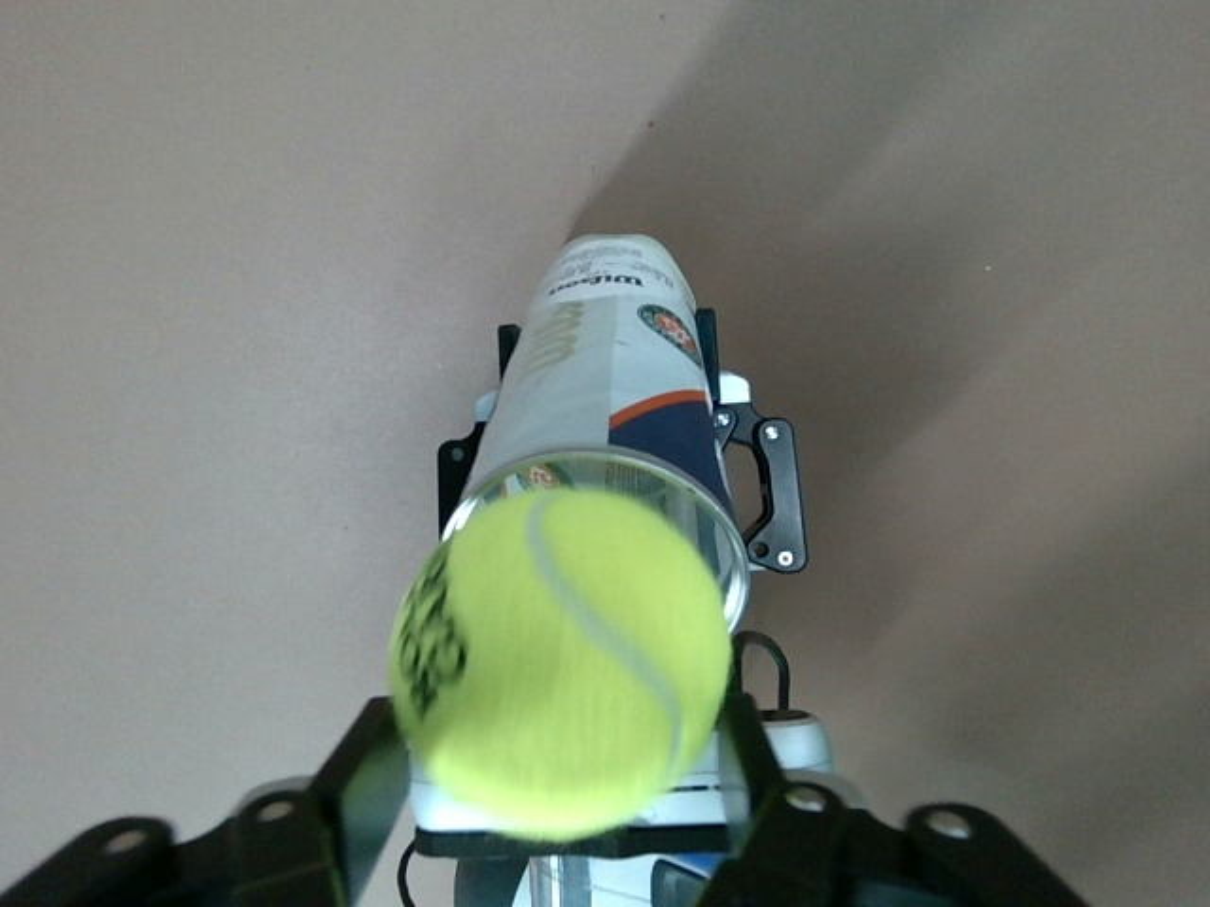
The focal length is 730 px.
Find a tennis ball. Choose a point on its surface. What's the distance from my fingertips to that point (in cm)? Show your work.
Where the fingertips would meet: pixel (561, 722), depth ≈ 16.4 cm
Tennis ball: pixel (560, 641), depth ≈ 13.3 cm
Forward = object depth - fingertip depth = 13.3 - 16.4 = -3.1 cm
Right of the fingertips ≈ 0.2 cm
Down from the fingertips ≈ -2.6 cm
Total distance = √(forward² + right² + down²) = √((-3.1)² + 0.2² + (-2.6)²) = 4.1 cm
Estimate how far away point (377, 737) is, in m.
0.137
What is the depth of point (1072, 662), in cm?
48.4
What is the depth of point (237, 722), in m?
0.533
